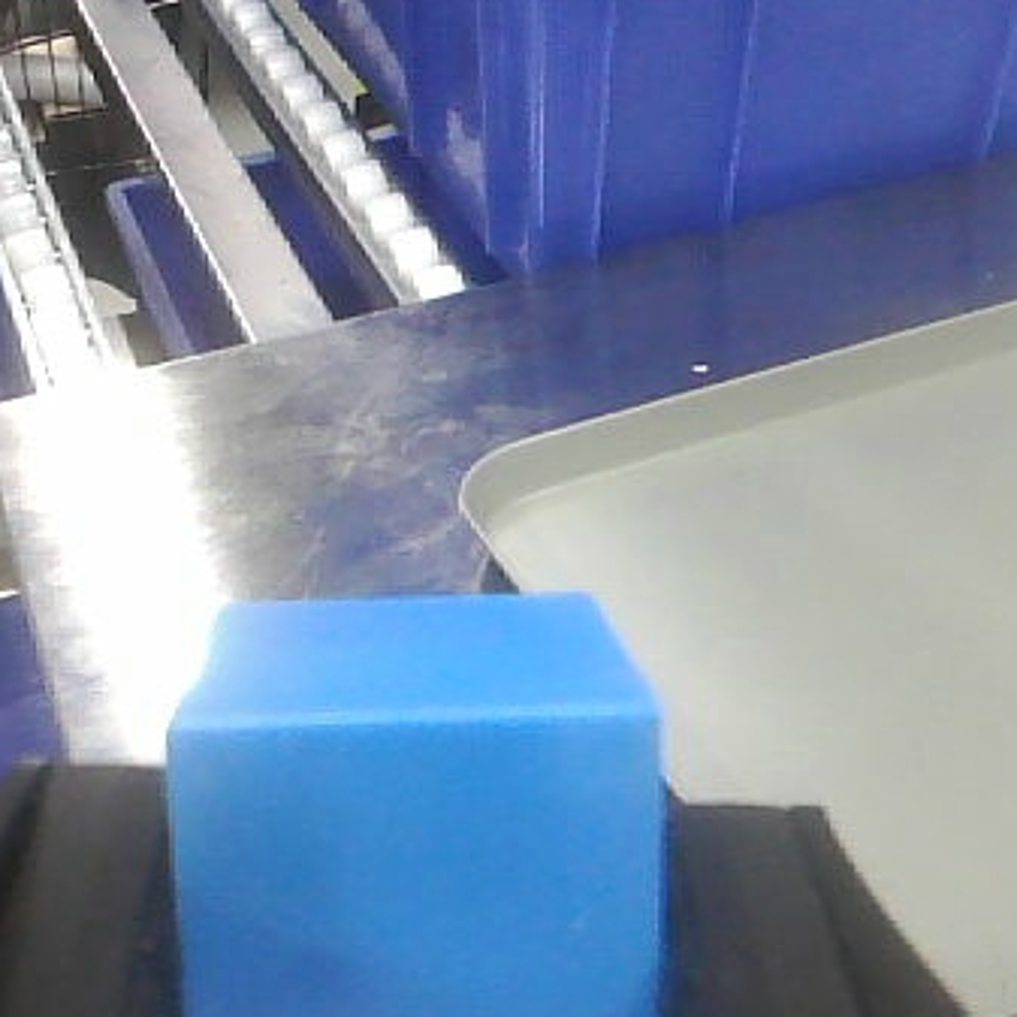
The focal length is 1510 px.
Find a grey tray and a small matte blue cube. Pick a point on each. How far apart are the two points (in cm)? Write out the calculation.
Grey tray: at (1015, 586), depth ≈ 42.8 cm
Small matte blue cube: at (417, 795), depth ≈ 10.4 cm
Difference across the image ≈ 17.6 cm
Depth difference = 42.8 − 10.4 = 32.4 cm
Total distance = √(difference across the image² + depth difference²) = √(17.6² + 32.4²) = 36.9 cm
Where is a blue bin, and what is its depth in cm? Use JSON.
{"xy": [614, 73], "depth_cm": 56.6}
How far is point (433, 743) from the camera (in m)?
0.103
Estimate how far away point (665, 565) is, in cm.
44.1
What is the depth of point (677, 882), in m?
0.109
